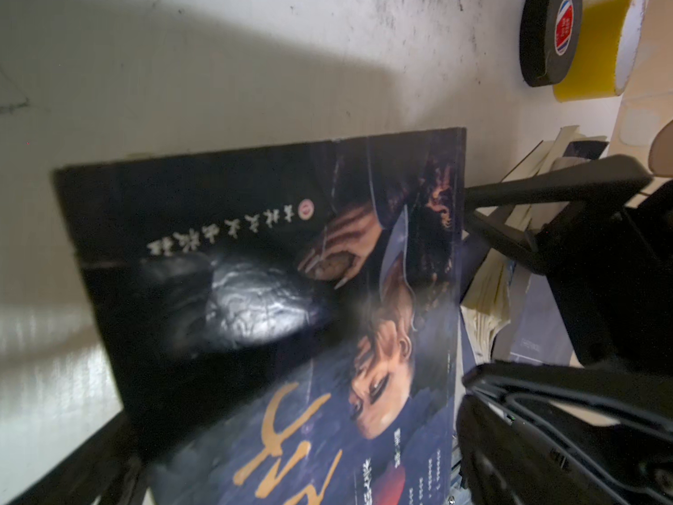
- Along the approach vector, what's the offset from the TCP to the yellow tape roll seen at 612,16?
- Estimated 269 mm.
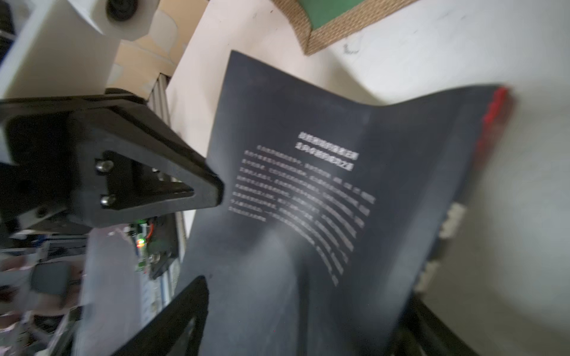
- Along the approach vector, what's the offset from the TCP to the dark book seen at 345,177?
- Estimated 32 mm.
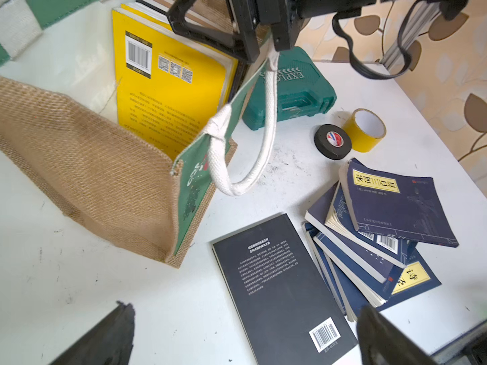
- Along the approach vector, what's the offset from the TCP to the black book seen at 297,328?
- Estimated 145 mm.
